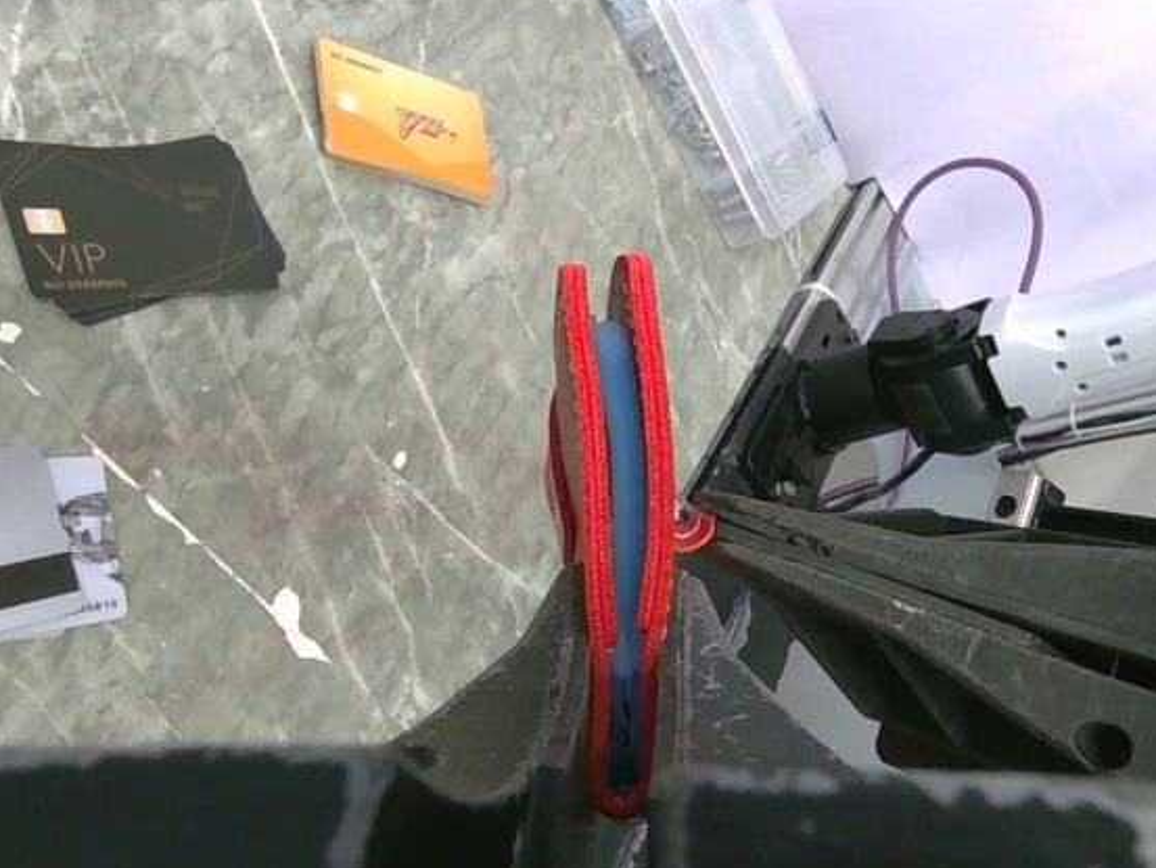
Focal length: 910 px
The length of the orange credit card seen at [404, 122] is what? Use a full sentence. Taking its longest dimension, the orange credit card seen at [404, 122] measures about 84 millimetres.
